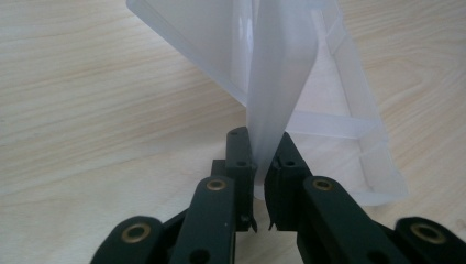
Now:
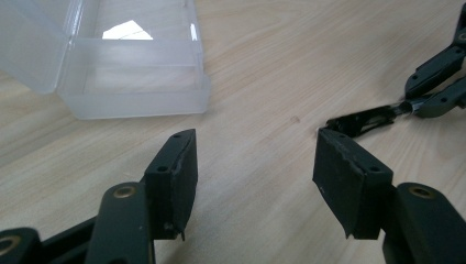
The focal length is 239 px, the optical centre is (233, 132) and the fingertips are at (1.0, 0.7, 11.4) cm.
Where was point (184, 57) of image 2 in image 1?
[337, 127]
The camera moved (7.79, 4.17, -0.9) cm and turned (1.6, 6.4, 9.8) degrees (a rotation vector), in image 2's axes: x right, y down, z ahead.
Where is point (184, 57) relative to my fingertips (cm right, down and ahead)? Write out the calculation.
Same point in image 1: (337, 127)
Lens distortion: small
Corrected for the turn = (337, 127) rotated by (-1.6, -6.4, -9.8) degrees = (305, 119)
Shift in x = 305 - 184 = 121 px
Pixels from centre = 305 - 233 = 72 px
Depth = (focal length * move right - pixels from centre * move ahead) / shift = (239 * 7.79 - 72 * (-0.9)) / 121 = (1861.81 - (-64.8)) / 121 = 1926.61 / 121 = 15.9 cm
Right of the camera = (x - centre x) * depth / focal length = (184 - 233) * 15.9 / 239 = -3.3 cm
Down from the camera = (y - centre y) * depth / focal length = (57 - 132) * 15.9 / 239 = -5.0 cm
From the fingertips = (right, down, depth) - fingertips = (-3.3, -5.0, 15.9) - (1.0, 0.7, 11.4) = (-4.3, -5.7, 4.5) cm
Between the fingers? no
